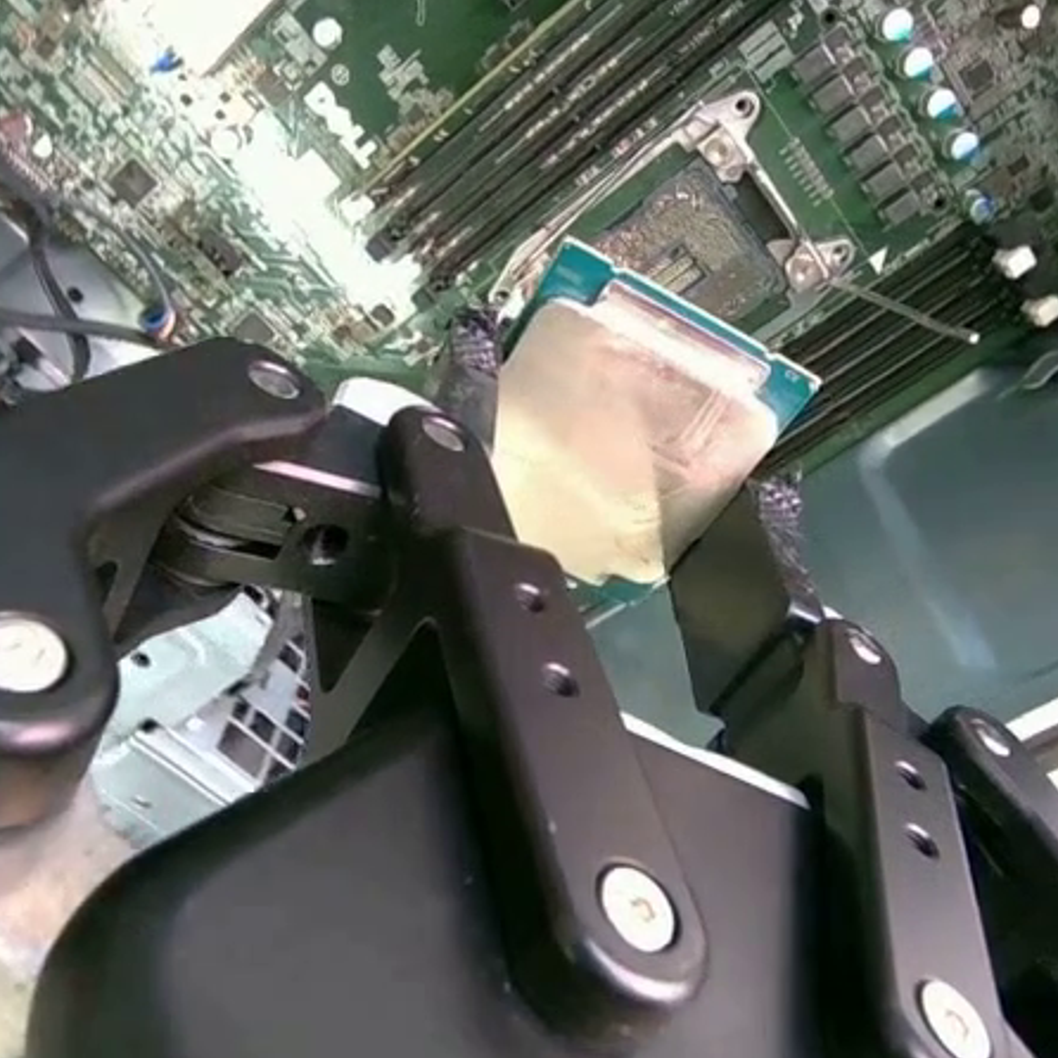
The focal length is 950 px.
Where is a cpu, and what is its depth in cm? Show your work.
Position in the image: (646, 423)
Edge pixels: (504, 364), (729, 496)
Span in pixels = √((729 - 504)² + (496 - 364)²) = 261 px
Actual span ≈ 4.1 cm
Distance from the camera = focal length × actual span / span in pixels = 950 × 4.1 / 261 = 14.9 cm
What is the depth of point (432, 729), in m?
0.076
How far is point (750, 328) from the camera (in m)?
0.312
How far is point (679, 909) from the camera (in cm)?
6.3
